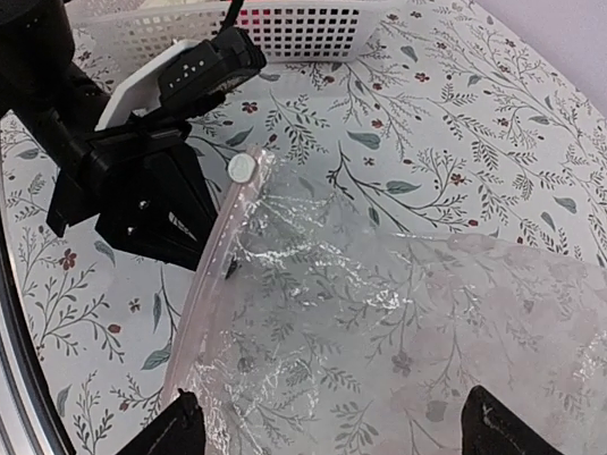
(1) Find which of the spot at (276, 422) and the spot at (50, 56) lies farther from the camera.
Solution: the spot at (276, 422)
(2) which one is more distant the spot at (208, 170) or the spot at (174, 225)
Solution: the spot at (208, 170)
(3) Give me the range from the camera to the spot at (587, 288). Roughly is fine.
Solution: roughly 30 cm
